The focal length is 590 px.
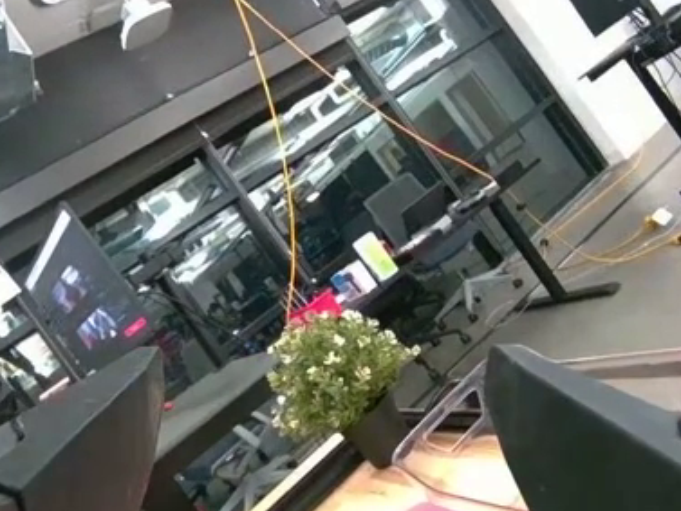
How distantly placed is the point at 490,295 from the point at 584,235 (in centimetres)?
74.5

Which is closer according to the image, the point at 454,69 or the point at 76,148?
the point at 76,148

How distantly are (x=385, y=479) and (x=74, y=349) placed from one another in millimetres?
965

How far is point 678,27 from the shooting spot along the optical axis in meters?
3.194

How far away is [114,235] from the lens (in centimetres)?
347.1

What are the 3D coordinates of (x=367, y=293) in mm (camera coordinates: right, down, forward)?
(114, 171, 2673)

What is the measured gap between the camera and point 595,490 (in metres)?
0.080

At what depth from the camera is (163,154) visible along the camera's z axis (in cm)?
354.8

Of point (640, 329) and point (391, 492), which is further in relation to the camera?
point (640, 329)

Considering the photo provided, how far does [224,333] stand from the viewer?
3.567 meters

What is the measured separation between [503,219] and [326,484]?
2.754m

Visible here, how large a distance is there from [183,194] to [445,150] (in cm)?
206.4

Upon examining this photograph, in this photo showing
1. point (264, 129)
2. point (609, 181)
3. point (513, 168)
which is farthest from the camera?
point (609, 181)

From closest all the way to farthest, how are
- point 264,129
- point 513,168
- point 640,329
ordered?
point 640,329 < point 513,168 < point 264,129

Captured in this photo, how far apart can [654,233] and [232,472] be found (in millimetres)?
2731

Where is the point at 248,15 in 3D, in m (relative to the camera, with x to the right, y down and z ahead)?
(-0.630, -1.623, 3.945)

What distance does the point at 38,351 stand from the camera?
3080 millimetres

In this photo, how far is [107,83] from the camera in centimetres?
343.5

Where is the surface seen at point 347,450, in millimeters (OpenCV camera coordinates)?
(9, 284, 853)

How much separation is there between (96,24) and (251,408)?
121.09 inches

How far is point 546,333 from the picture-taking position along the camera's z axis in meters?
3.231

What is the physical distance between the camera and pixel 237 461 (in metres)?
3.245

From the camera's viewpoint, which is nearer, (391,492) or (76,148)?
(391,492)
